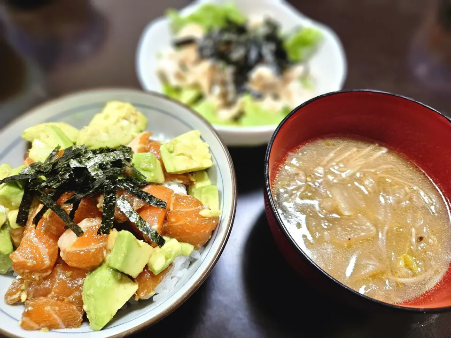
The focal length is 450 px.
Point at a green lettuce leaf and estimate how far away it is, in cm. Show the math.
Location: (206, 16)
Endpoints: (170, 20), (242, 13)
Apparent span = sqrt((242 - 170)^2 + (20 - 13)^2) = 72 px
Physical span ≈ 6.4 cm
Distance from the camera = focal length * physical span / apparent span = 450 * 6.4 / 72 = 40.0 cm
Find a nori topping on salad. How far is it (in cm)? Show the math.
Location: (246, 49)
Endpoints: (199, 45), (286, 52)
Apparent span = sqrt((286 - 199)^2 + (52 - 45)^2) = 87 px
Physical span ≈ 7.5 cm
Distance from the camera = focal length * physical span / apparent span = 450 * 7.5 / 87 = 38.8 cm
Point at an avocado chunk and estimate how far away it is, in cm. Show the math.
Location: (113, 126)
Endpoints: (76, 142), (141, 113)
Apparent span = sqrt((141 - 76)^2 + (142 - 113)^2) = 71 px
Physical span ≈ 3.8 cm
Distance from the camera = focal length * physical span / apparent span = 450 * 3.8 / 71 = 24.1 cm
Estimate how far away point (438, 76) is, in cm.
37.2
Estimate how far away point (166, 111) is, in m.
0.26
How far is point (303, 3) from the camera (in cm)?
46.0
